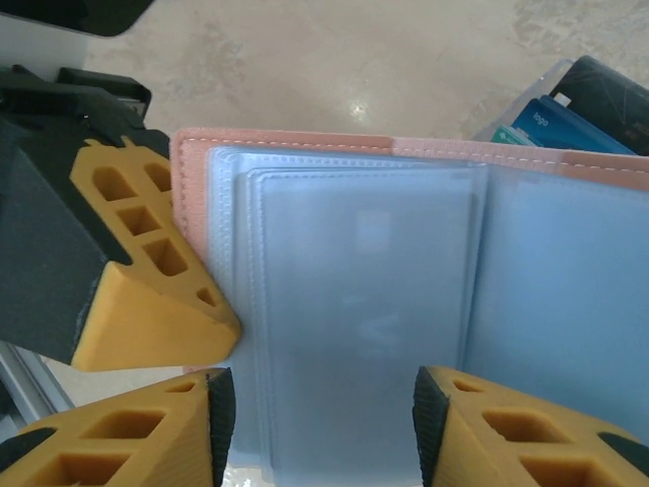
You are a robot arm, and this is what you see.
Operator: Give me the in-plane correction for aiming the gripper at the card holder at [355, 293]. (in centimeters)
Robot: Needs 0.8cm right and 1.4cm up to point at the card holder at [355, 293].
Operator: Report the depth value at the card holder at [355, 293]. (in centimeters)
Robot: I'd estimate 10.3cm.
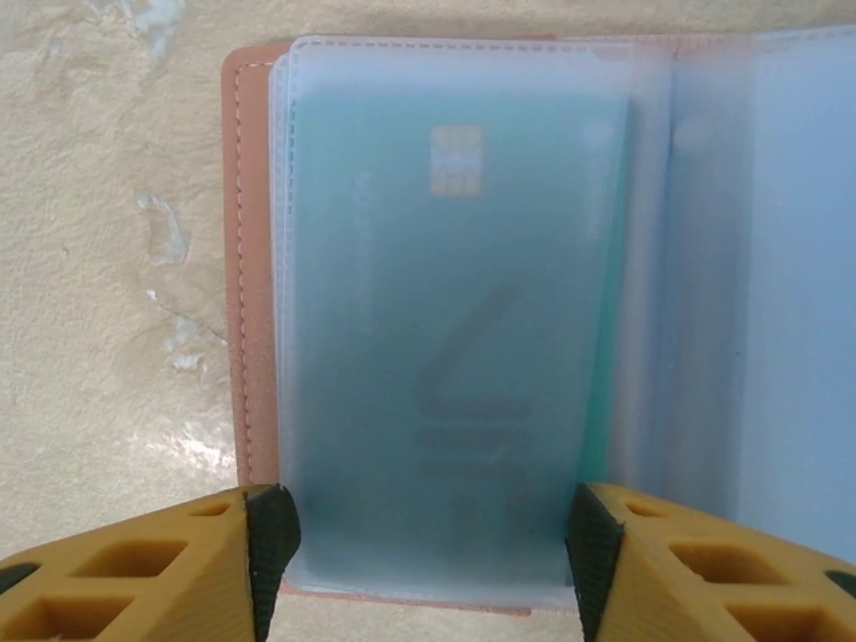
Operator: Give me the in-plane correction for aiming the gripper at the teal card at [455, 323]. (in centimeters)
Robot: Needs 0.4cm right and 3.2cm up to point at the teal card at [455, 323].
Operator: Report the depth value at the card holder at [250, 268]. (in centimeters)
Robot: I'd estimate 10.0cm.
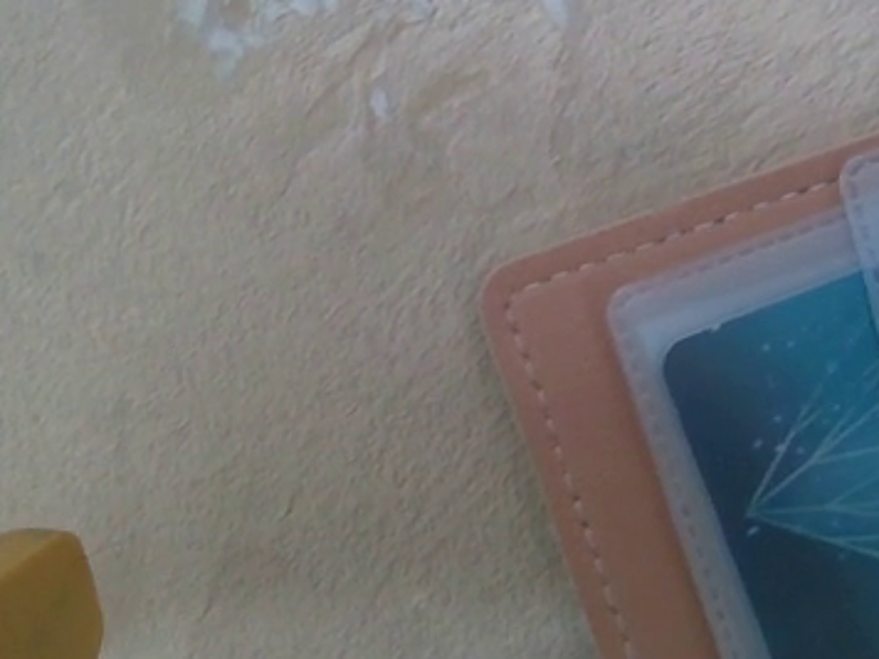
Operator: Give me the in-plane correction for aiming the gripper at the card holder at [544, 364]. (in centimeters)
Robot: Needs 0.2cm left and 1.4cm up to point at the card holder at [544, 364].
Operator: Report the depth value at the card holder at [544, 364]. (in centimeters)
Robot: I'd estimate 10.0cm.
